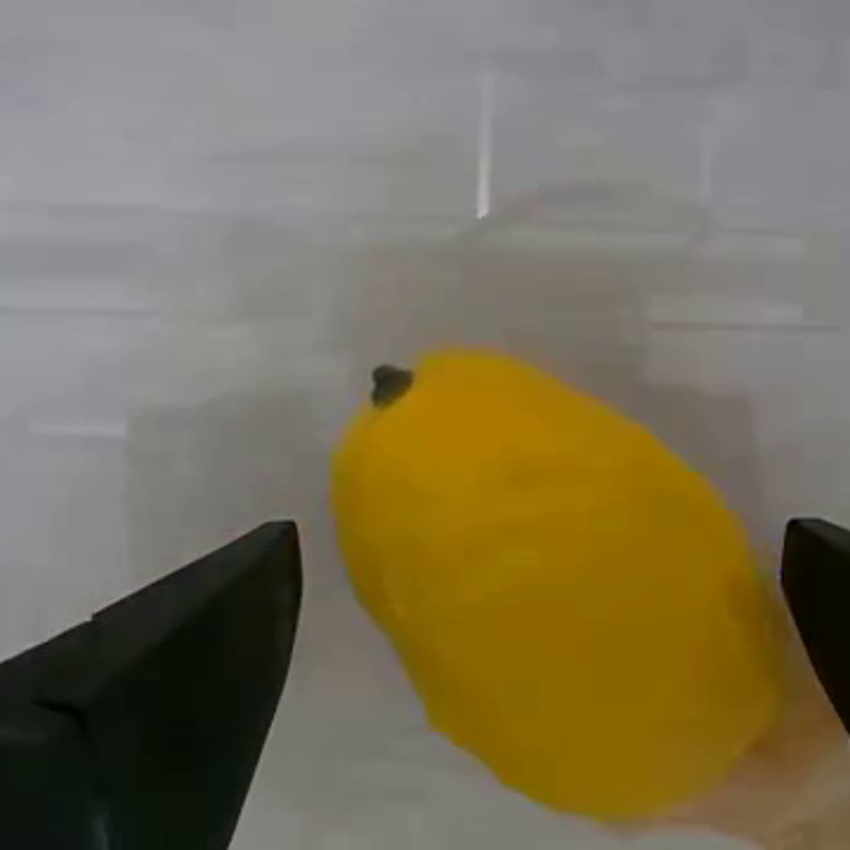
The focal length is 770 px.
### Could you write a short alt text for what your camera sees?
A yellow, oval, fruit-like object with a dark tip sits between two black gripper fingers over a pale grey surface.

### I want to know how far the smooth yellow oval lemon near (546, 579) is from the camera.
9.4 cm

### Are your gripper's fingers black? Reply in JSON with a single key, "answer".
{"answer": "yes"}

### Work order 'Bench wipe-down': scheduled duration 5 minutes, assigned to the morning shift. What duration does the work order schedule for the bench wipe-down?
5 minutes

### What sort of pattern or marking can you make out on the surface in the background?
The grey surface has faint, blurry streaks and lines, some of them lighter than the rest.

